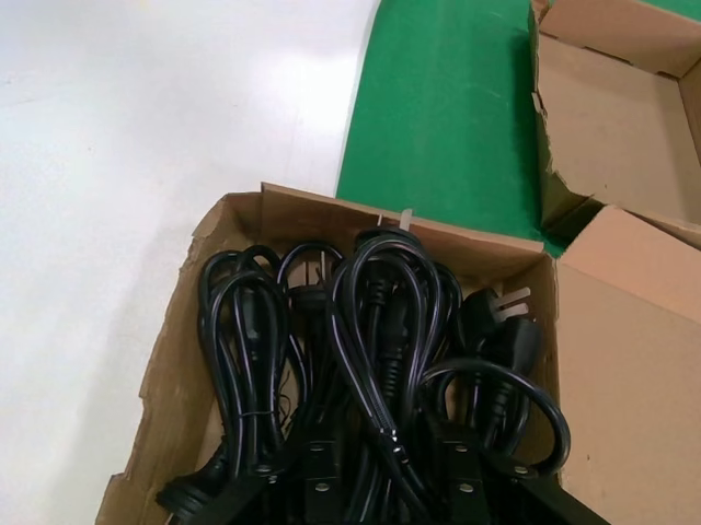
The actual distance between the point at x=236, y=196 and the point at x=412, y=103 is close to 7.6 in.
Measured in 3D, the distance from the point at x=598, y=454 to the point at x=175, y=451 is 8.8 in.
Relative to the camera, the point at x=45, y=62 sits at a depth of 12.3 in.
